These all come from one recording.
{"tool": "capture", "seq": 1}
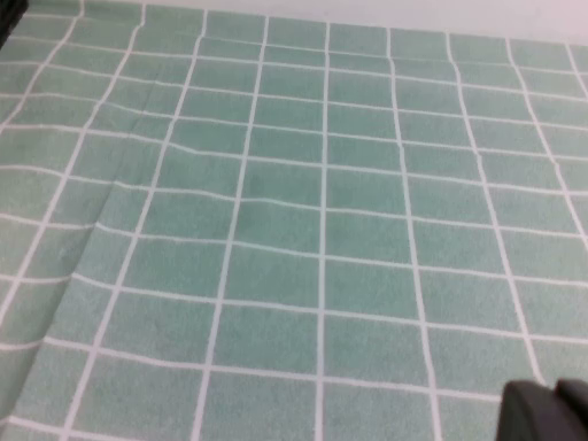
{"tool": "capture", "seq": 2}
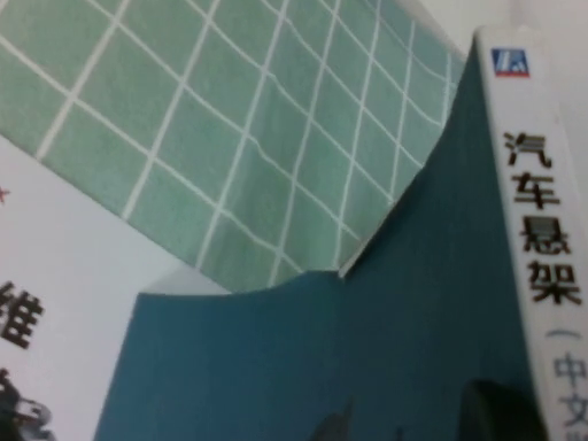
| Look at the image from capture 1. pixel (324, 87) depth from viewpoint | 44.5 centimeters |
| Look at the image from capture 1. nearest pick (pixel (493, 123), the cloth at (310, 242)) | The cloth at (310, 242) |
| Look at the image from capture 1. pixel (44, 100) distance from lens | 39.6 centimeters |
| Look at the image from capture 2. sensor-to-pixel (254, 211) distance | 29.5 centimeters |
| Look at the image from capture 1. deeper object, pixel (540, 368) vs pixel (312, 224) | Pixel (312, 224) |
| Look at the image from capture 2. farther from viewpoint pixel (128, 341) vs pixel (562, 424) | Pixel (128, 341) |
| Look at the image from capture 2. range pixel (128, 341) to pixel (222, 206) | 7.7 centimeters |
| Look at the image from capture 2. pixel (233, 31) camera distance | 32.8 centimeters |
